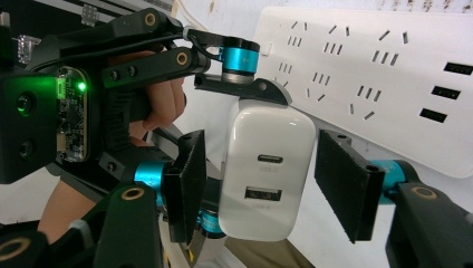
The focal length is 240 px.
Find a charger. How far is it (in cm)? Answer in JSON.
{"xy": [267, 134], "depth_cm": 6.3}
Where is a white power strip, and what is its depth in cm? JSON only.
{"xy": [363, 84], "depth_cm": 17.4}
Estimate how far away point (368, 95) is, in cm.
17.1
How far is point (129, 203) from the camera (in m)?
0.073
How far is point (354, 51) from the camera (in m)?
0.181
